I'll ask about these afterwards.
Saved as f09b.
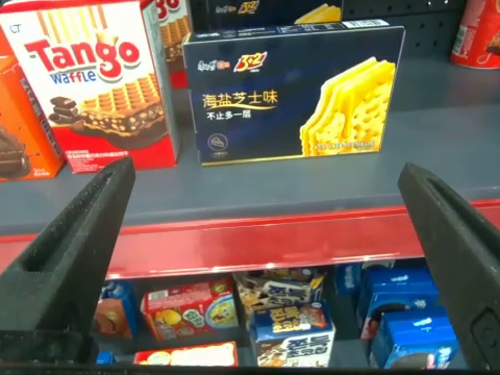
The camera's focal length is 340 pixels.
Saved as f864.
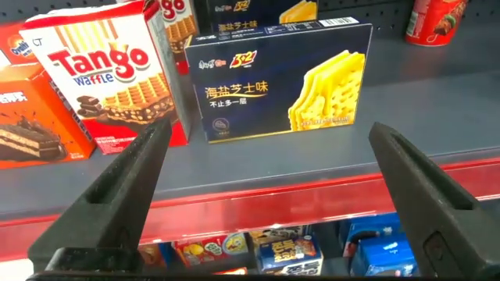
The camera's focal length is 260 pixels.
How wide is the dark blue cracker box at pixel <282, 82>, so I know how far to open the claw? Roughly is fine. 10 centimeters or so.
